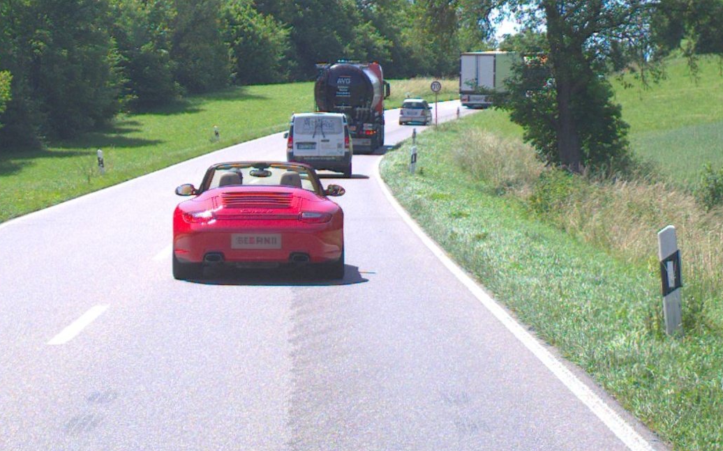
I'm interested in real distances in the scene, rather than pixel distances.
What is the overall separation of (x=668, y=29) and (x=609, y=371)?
47.8 m

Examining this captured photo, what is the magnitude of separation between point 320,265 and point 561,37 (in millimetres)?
38681

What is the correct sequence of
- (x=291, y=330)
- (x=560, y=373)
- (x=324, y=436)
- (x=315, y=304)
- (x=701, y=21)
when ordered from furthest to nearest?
(x=701, y=21)
(x=315, y=304)
(x=291, y=330)
(x=560, y=373)
(x=324, y=436)

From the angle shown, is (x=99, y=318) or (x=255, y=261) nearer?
(x=99, y=318)

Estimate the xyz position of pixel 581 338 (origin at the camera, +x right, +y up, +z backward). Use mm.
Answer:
(1641, -839, -17877)

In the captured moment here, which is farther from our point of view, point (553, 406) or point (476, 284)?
point (476, 284)

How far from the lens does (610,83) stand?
66016 millimetres

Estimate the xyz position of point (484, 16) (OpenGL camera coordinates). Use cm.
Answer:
(362, 612, -7030)

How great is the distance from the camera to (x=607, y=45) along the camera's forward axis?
64949 millimetres

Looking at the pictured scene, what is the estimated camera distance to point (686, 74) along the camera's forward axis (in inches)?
2444

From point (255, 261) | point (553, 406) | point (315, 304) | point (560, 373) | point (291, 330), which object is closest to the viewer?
point (553, 406)

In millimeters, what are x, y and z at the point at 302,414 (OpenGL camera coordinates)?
(-332, -1062, -13523)

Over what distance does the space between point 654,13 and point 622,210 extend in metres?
16.5

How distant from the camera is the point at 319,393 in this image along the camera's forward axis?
1466 centimetres

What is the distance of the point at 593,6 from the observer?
200 feet

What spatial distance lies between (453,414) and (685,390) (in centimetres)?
167

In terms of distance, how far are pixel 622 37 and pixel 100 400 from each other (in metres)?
49.9

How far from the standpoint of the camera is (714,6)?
6535 cm

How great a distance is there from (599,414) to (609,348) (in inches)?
114

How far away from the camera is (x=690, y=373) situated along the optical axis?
14561 mm

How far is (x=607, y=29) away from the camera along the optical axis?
62.5 m

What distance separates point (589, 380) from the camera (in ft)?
51.4

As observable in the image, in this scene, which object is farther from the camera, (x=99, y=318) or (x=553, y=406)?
(x=99, y=318)
